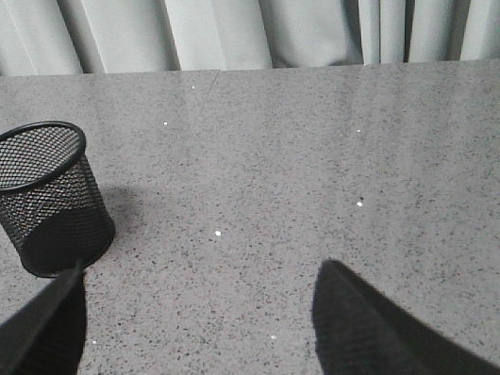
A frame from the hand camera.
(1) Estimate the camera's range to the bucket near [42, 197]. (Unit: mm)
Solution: 334 mm
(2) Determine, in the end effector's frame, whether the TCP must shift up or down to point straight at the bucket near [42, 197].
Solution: down
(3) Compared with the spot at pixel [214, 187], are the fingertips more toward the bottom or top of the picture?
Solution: bottom
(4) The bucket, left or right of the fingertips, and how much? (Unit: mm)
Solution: left 112 mm
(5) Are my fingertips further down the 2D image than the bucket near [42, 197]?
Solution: yes
